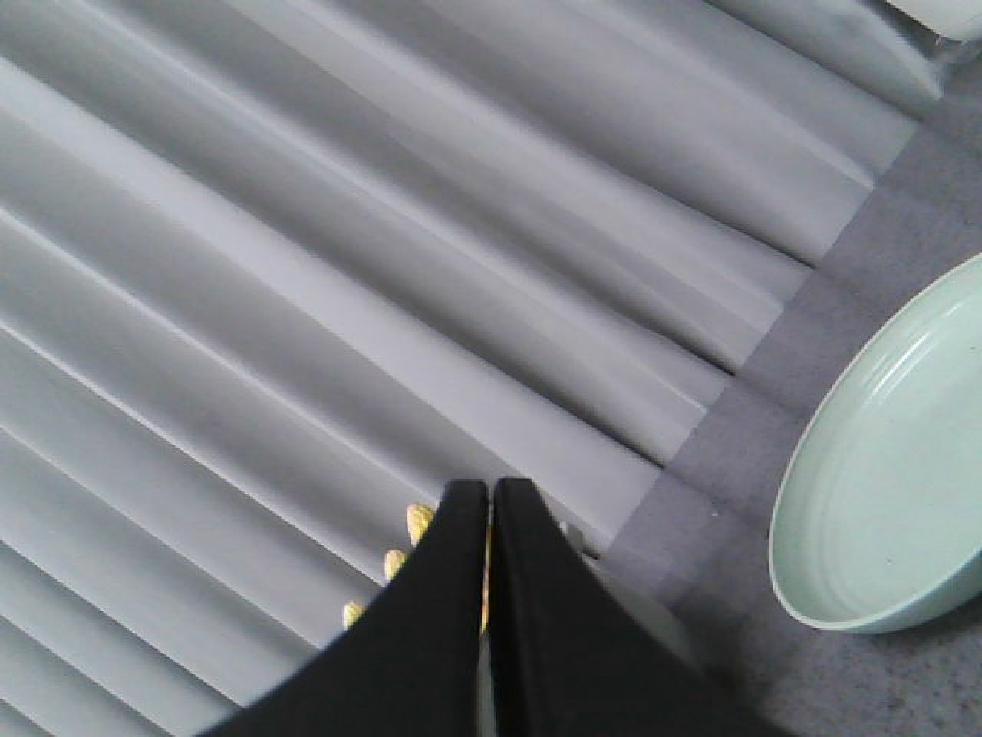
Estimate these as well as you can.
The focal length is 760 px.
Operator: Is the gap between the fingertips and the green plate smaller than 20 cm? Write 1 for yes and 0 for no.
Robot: 0
